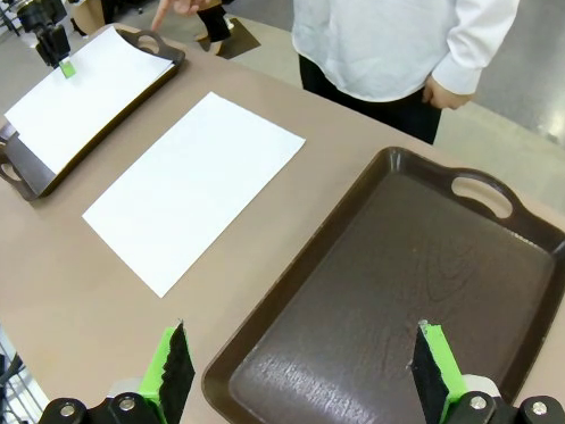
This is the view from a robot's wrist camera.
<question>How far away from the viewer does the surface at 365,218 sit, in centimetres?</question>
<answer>50.2 cm</answer>
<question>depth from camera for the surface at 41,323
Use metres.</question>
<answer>0.558 m</answer>
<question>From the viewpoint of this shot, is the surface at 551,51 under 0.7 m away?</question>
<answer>No</answer>
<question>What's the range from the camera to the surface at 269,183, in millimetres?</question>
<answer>577 mm</answer>
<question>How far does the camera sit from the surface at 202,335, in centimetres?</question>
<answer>49.0 cm</answer>
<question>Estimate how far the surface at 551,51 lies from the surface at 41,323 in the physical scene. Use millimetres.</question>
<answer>2242 mm</answer>
